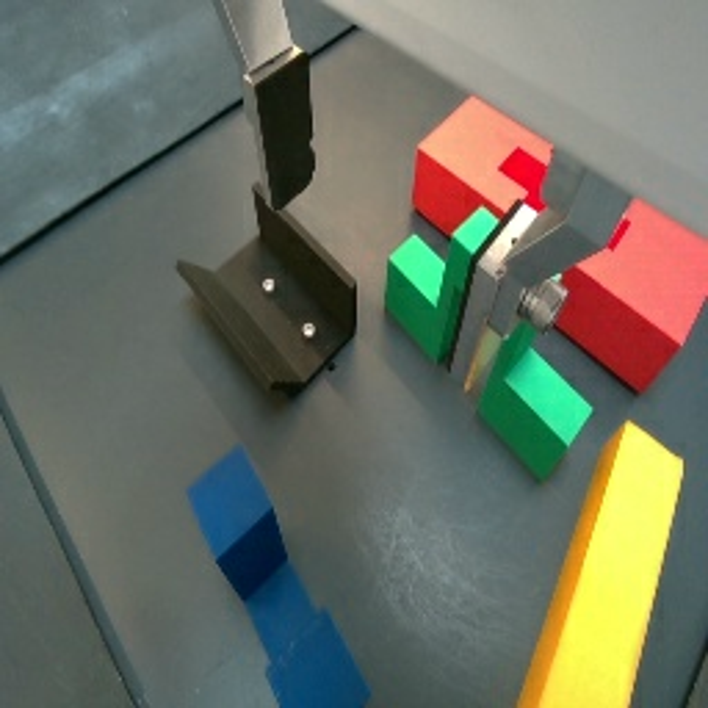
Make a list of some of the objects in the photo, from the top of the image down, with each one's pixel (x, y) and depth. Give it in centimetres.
red block: [477, 159]; 37.0 cm
green block: [424, 294]; 31.8 cm
red block: [631, 305]; 30.2 cm
black metal bracket: [286, 308]; 36.2 cm
green block: [524, 399]; 28.2 cm
blue block: [236, 518]; 19.2 cm
blue block: [280, 609]; 23.6 cm
yellow block: [590, 645]; 22.6 cm
blue block: [319, 670]; 16.7 cm

